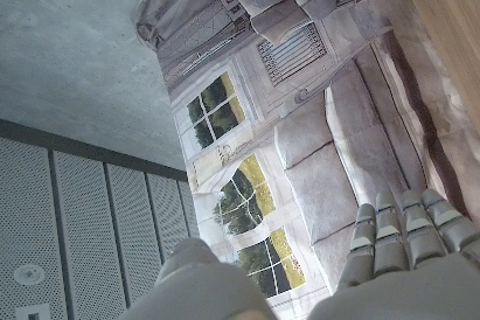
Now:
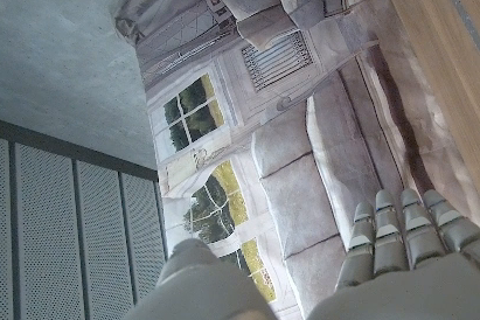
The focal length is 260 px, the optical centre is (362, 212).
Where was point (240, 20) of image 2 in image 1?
[253, 16]
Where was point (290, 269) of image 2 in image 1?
[317, 253]
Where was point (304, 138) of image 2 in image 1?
[324, 128]
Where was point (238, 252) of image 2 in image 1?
[267, 241]
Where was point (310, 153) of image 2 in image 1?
[331, 142]
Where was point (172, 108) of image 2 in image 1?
[195, 107]
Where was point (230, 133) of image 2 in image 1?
[252, 128]
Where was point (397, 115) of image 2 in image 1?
[414, 99]
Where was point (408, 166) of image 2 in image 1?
[426, 149]
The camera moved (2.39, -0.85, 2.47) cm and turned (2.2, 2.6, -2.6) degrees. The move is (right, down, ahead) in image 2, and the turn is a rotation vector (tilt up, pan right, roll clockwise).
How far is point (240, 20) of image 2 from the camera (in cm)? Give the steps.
Match in image 1: (253, 16)
Lens distortion: small, but non-square pixels can throw off triangulation
Estimated depth ≈ 83.4 cm
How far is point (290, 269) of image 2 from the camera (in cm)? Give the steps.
Match in image 1: (317, 253)
Lens distortion: small, but non-square pixels can throw off triangulation
Estimated depth ≈ 57.9 cm
